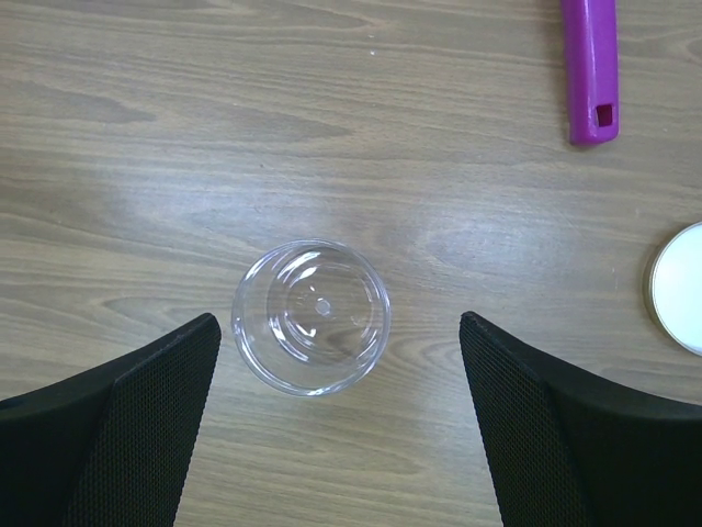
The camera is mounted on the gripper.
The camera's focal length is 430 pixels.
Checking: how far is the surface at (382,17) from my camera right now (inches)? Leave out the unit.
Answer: 11.1
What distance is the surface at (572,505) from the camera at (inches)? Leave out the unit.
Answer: 2.9
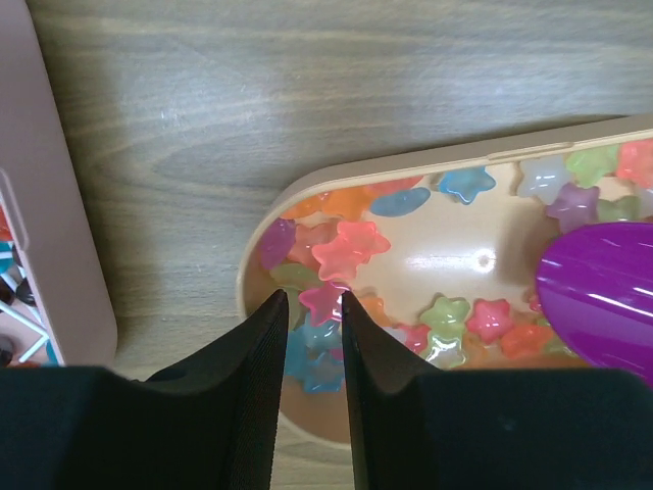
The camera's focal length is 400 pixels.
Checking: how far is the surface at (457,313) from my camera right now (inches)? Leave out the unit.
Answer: 7.1
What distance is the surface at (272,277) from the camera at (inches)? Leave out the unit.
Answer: 6.5
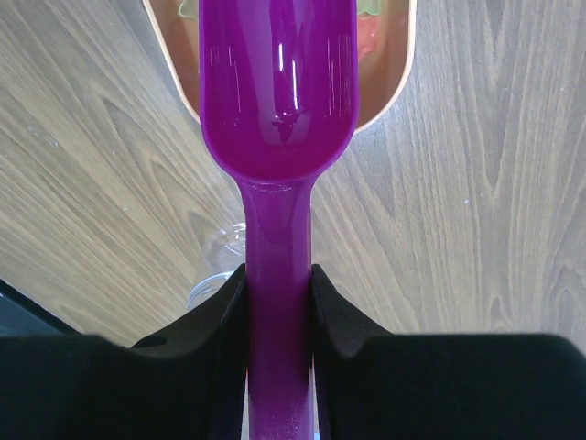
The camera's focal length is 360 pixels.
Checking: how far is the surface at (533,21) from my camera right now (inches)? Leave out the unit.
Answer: 7.2
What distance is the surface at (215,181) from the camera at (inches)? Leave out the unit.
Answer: 9.5
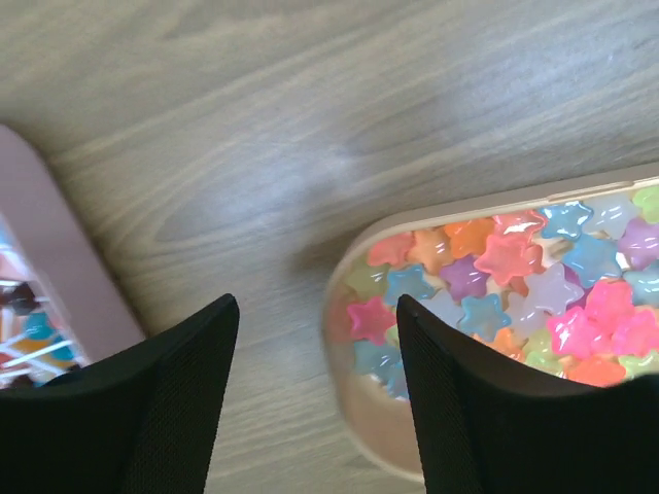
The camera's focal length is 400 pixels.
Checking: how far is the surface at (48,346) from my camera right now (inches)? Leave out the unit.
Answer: 7.6
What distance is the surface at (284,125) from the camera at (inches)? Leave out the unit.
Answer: 6.8
